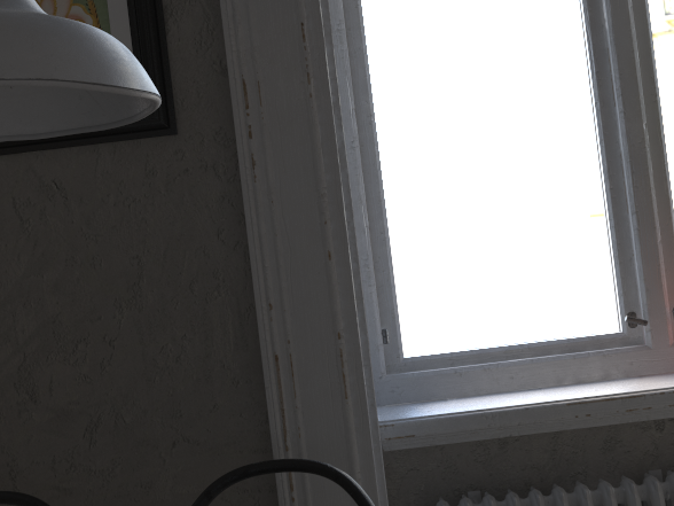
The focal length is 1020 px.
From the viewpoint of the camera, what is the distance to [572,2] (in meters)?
5.94

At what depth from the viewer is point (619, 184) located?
2381 mm

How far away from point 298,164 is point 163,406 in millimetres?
543

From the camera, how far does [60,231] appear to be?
200 cm

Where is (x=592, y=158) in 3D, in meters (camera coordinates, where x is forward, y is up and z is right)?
(5.94, 0.55, 1.49)

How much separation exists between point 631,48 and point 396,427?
40.6 inches

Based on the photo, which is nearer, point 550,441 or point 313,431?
point 313,431

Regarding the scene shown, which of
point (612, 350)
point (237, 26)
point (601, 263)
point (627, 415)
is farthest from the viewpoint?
point (601, 263)

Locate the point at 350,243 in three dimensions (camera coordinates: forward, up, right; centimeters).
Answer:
(199, 2, 3)

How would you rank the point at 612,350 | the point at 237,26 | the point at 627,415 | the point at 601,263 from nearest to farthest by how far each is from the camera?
the point at 237,26 < the point at 627,415 < the point at 612,350 < the point at 601,263

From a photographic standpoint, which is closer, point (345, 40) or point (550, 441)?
point (550, 441)

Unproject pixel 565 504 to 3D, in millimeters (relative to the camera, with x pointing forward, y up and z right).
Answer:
(2103, -518, 472)

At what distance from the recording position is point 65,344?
200 centimetres

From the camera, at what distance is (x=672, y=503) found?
2136mm

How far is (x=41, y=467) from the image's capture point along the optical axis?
1999 mm

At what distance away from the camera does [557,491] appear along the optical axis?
2125mm

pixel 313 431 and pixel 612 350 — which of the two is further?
pixel 612 350

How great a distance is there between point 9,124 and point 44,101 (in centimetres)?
5

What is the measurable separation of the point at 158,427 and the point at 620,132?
4.07 feet

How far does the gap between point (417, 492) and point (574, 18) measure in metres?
4.35

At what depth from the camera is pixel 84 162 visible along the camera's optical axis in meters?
2.00

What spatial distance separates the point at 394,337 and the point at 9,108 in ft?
4.35

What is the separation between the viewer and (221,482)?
1.82 meters
